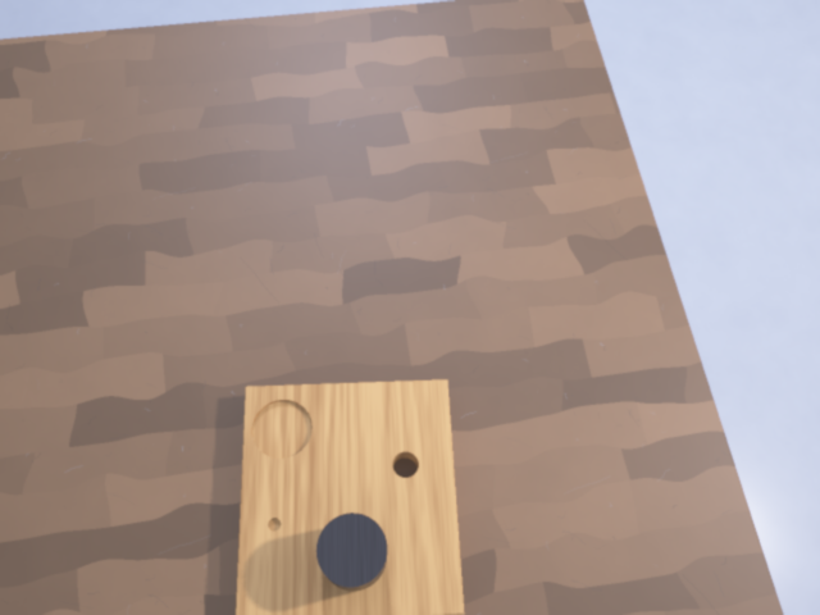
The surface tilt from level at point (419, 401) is 0°.
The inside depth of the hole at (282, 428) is 0.003 meters.
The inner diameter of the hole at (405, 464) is 0.017 meters.
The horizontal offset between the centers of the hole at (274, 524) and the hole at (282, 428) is 0.060 meters.
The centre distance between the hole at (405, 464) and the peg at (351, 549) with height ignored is 0.064 meters.
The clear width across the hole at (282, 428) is 0.039 meters.
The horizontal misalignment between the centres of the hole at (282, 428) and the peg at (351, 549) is 0.092 meters.
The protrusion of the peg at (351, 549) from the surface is 0.038 meters.
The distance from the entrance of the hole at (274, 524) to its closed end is 0.003 meters.
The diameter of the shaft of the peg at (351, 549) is 0.040 meters.
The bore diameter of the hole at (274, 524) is 0.008 meters.
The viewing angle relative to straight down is 24°.
